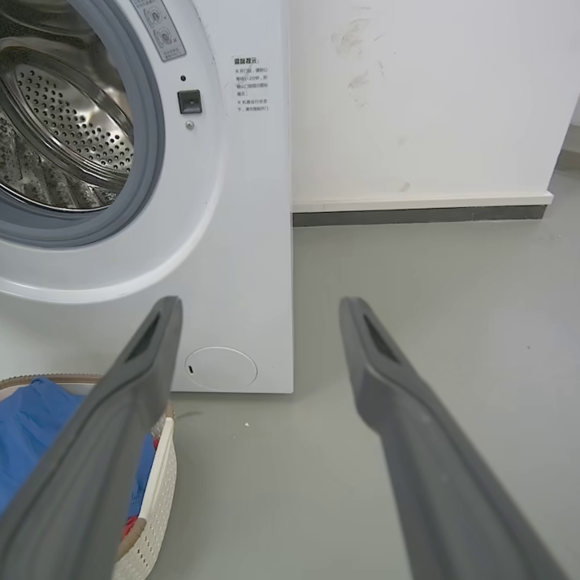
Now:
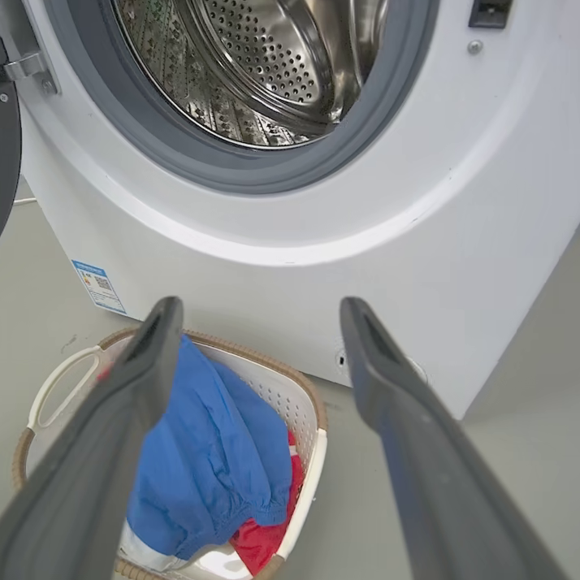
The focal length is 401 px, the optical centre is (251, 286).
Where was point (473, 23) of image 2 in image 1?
[183, 111]
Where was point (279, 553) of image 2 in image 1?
[141, 514]
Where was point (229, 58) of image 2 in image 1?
[58, 143]
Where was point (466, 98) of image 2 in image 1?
[198, 156]
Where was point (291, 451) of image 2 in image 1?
hidden
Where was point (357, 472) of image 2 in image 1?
[224, 458]
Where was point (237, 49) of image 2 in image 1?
[64, 135]
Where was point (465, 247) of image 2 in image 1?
[233, 253]
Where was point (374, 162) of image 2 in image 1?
[157, 206]
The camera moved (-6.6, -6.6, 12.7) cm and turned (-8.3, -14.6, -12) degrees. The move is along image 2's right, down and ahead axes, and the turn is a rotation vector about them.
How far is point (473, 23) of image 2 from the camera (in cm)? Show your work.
In image 1: (183, 111)
Lens distortion: too large to triangulate
Estimated depth ≈ 24.7 cm
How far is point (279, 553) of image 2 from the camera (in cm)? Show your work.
In image 1: (141, 514)
Lens distortion: small
Corrected for the turn = (141, 514) rotated by (8.3, 14.6, 12) degrees = (215, 420)
Shift in y = 420 - 553 = -133 px
Pixels from centre = 420 - 286 = 134 px
Depth = (focal length · move down - pixels from centre · move ahead) / shift = (401 · (-6.6) - 134 · 12.7) / (-133) = (-2646.6 - 1701.8) / (-133) = -4348.4 / (-133) = 32.7 cm
